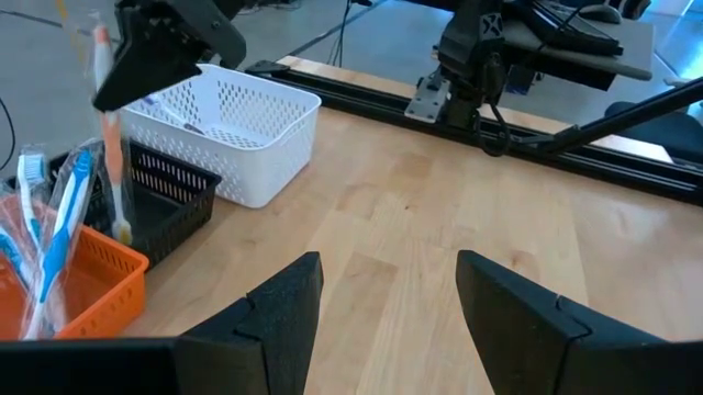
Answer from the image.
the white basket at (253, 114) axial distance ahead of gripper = 40.0 cm
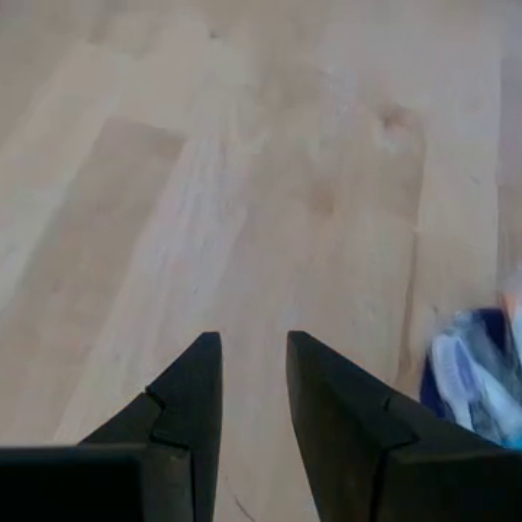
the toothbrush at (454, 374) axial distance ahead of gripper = 8.8 cm
